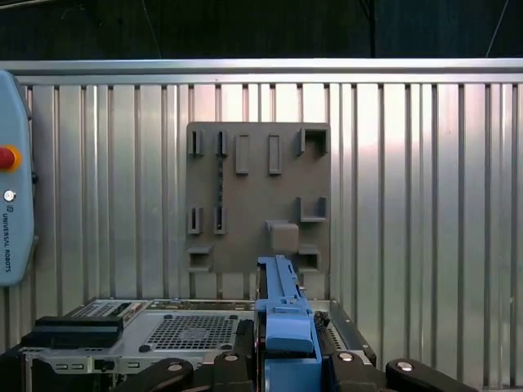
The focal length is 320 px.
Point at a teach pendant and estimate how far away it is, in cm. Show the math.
Pixel: (12, 212)
Endpoints: (17, 82), (17, 284)
Span in pixels = 284 - 82 = 202 px
True span: about 27.5 cm
Distance = focal length * true span / span in pixels = 320 * 27.5 / 202 = 43.6 cm
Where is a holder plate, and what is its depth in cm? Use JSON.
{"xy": [257, 163], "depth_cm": 46.0}
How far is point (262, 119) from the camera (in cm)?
46.9
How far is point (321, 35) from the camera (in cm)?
128.7
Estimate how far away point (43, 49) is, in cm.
128.7
